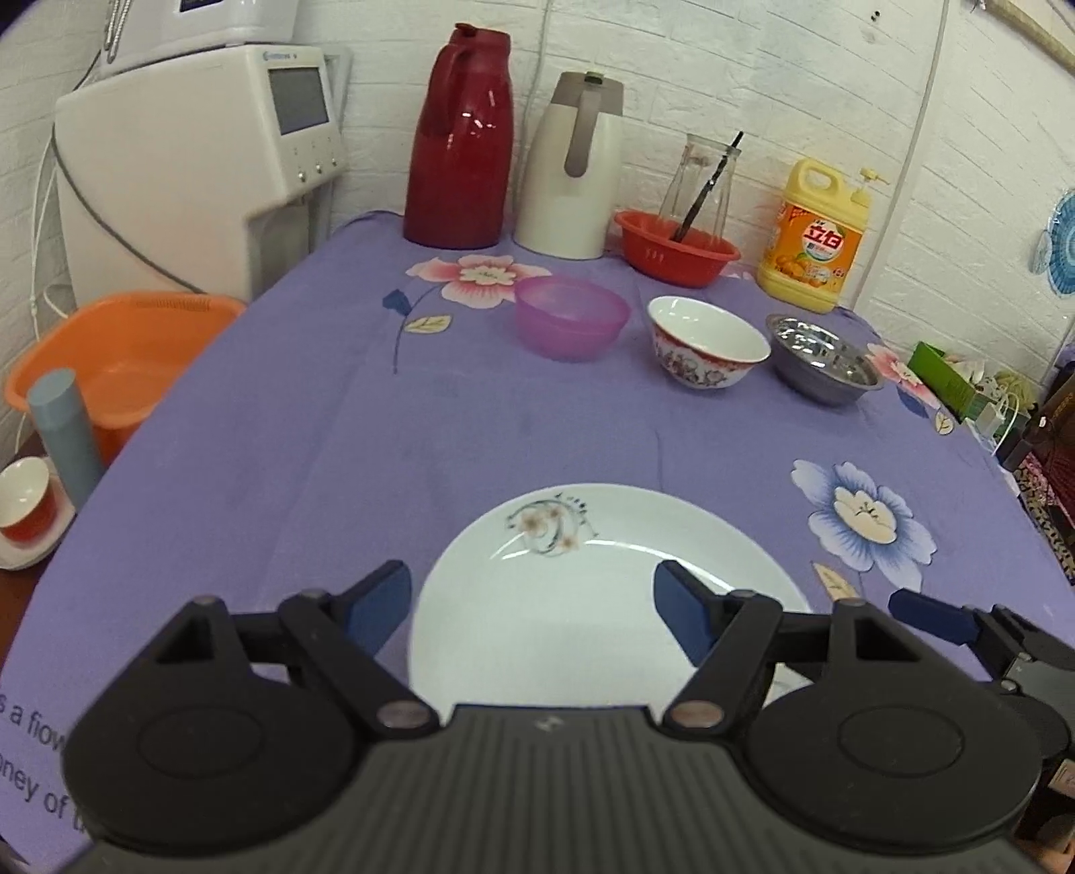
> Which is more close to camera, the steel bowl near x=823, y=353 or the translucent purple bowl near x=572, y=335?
The translucent purple bowl
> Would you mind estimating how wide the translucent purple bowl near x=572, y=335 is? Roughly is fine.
0.10 meters
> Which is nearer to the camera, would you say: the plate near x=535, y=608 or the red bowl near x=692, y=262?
The plate
